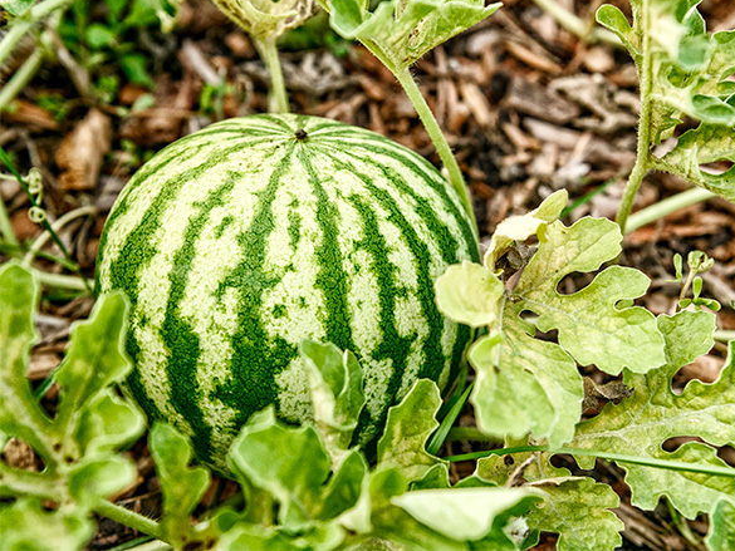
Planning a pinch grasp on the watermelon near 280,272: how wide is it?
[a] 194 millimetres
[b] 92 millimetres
a

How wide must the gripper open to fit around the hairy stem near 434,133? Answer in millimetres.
8 millimetres

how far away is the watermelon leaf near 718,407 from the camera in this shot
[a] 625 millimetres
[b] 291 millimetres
a

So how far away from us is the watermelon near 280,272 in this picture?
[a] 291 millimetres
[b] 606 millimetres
b

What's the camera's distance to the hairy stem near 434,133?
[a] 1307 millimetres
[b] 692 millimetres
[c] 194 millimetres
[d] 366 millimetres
b

